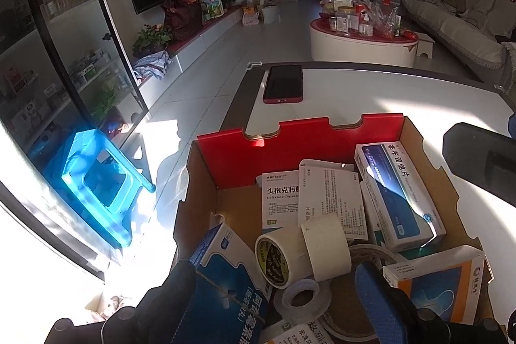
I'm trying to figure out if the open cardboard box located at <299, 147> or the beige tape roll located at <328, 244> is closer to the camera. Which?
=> beige tape roll
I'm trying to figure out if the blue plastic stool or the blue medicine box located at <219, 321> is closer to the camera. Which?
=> blue medicine box
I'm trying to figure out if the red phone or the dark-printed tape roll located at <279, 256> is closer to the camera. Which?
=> dark-printed tape roll
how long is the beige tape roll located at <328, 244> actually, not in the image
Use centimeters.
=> 4.9
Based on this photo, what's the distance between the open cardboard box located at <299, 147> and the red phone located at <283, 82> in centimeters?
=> 19.6
